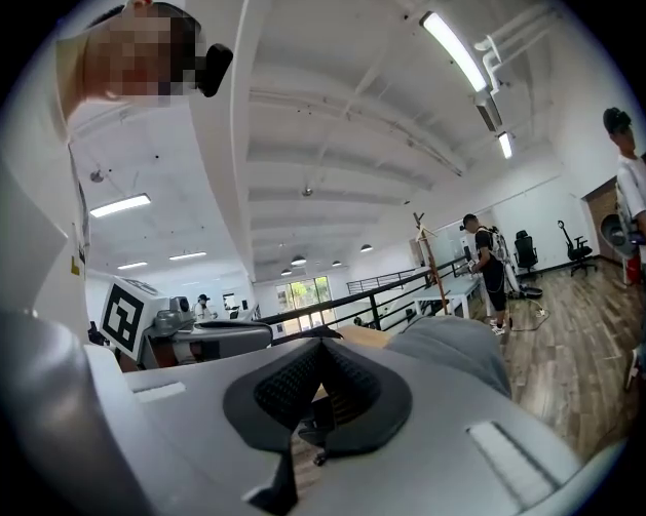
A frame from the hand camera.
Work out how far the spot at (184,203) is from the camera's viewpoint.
Roughly 9.3 feet.
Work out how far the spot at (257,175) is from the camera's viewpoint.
Roughly 9.5 feet.
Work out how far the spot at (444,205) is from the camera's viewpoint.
Roughly 13.8 feet.
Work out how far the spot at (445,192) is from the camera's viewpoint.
Roughly 13.5 feet.
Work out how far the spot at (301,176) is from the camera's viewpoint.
Roughly 10.9 feet.
